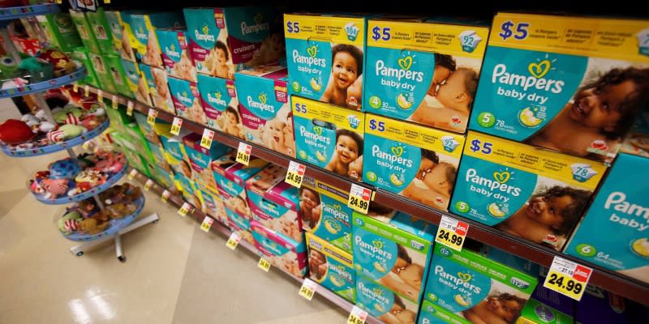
Distance of the pampers diaper box at (523,189) from the lens (metres)? Roughly is fine. Answer: 0.9
How big is the circular display tray at (85,193) along its longest side (metres)? Roughly is fine. Answer: 0.5
What's the camera depth reading for the circular display tray at (85,193) (metres)? Roughly is fine. Answer: 2.0
What's the distance between the circular display tray at (85,193) and the pampers diaper box at (523,189) (metres)? Roughly is fine. Answer: 2.1
